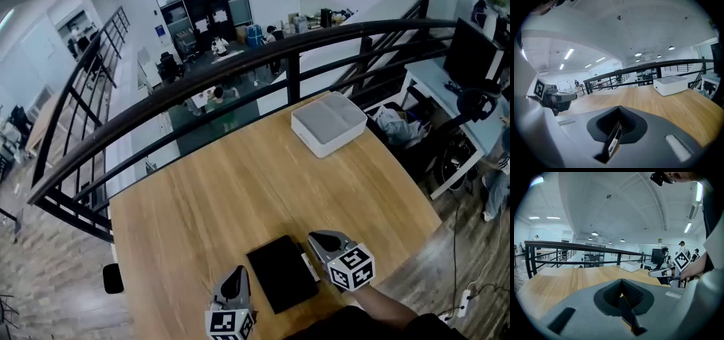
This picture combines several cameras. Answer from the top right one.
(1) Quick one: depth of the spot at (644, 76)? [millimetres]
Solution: That's 6620 mm.
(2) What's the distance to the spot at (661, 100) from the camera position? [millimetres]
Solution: Close to 247 mm.
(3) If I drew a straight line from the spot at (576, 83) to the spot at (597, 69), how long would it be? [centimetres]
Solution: ~287.7 cm
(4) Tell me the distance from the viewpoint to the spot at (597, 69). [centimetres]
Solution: Depth: 573.5 cm.
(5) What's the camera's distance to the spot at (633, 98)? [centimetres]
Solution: The camera is 36.5 cm from the spot at (633, 98).
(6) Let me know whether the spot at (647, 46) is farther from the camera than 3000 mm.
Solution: yes
